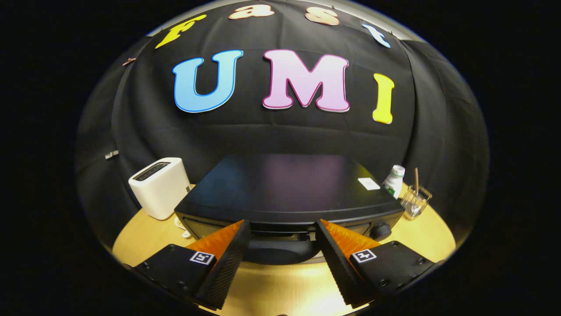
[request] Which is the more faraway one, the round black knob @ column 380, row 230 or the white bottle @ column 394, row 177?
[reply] white bottle
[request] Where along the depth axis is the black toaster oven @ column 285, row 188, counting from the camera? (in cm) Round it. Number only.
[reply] 21
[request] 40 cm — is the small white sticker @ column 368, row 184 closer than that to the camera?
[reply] Yep.
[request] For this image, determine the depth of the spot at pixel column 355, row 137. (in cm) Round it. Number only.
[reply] 63
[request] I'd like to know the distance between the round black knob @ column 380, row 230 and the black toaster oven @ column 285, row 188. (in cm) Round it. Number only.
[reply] 17
